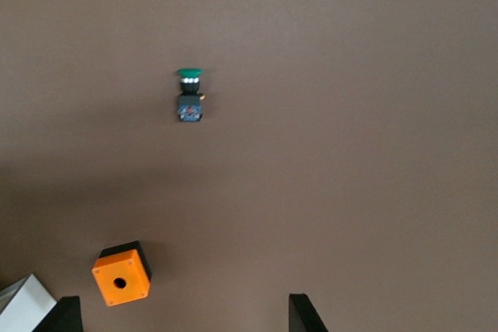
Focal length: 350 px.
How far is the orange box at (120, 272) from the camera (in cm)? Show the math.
Physical size ≈ 9.8 cm
Edge pixels: (114, 246), (128, 301)
Size in the image = √((128 - 114)² + (301 - 246)²) = 57 px
Depth = focal length · physical size / size in the image = 350 · 9.8 / 57 = 60.2 cm
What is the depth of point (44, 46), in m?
0.536
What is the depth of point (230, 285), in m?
0.668
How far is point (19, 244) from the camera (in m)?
0.635
